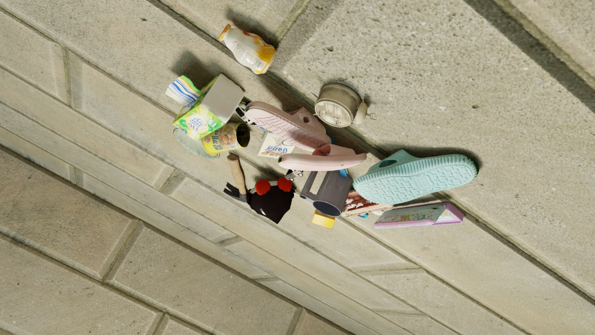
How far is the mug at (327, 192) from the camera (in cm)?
116.6
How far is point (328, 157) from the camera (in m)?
0.97
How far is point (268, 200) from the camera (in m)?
1.32
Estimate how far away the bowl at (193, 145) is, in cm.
130.6
